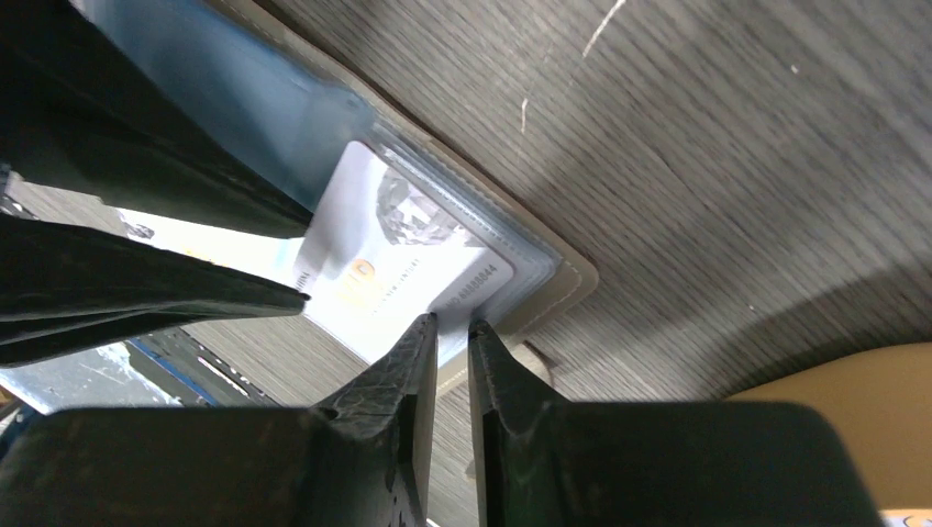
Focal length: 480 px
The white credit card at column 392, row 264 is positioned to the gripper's left.
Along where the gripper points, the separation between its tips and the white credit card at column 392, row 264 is one centimetre.
